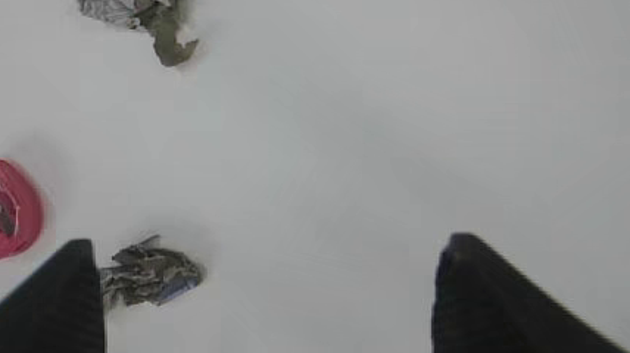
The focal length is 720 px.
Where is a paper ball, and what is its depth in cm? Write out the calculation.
Location: (150, 269)
Edges: (132, 244), (162, 303)
Apparent size = √((162 - 132)² + (303 - 244)²) = 66 px
Actual size ≈ 2.8 cm
Distance from the camera = focal length · actual size / apparent size = 720 · 2.8 / 66 = 30.5 cm
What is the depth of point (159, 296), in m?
0.308
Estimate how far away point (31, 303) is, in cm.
9.2
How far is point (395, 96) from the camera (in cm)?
31.4
